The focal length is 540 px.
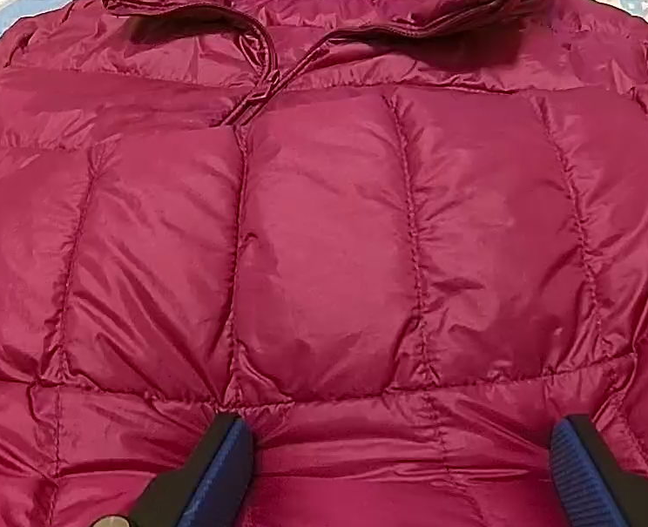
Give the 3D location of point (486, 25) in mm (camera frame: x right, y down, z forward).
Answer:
(64, -100, 200)

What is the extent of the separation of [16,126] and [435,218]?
183 millimetres

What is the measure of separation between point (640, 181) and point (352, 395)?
3.94 inches

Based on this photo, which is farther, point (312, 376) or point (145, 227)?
point (145, 227)

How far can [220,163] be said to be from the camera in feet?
0.50

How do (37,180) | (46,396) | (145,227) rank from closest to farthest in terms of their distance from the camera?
1. (46,396)
2. (145,227)
3. (37,180)

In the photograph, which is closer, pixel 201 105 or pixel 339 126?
pixel 339 126

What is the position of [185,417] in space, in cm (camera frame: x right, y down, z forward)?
(-3.2, 3.5, 11.7)

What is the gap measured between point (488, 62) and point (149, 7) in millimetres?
162

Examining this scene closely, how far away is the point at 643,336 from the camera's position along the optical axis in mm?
114

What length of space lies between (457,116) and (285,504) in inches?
4.76

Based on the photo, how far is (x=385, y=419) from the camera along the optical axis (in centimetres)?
11.2

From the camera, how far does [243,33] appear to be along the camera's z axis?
0.784 ft

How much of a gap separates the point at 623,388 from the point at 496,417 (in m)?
0.03

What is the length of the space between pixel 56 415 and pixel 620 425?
132 mm

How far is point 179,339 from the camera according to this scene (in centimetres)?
12.3

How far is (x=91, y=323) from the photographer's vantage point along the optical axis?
0.12m

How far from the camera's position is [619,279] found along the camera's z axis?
4.70 inches

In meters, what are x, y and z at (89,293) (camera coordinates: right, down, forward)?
(-0.060, 0.007, 0.128)

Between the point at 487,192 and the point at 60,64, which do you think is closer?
the point at 487,192

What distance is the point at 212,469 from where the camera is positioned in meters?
0.09

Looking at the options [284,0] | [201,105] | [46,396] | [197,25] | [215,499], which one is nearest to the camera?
[215,499]

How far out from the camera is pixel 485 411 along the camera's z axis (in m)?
0.11
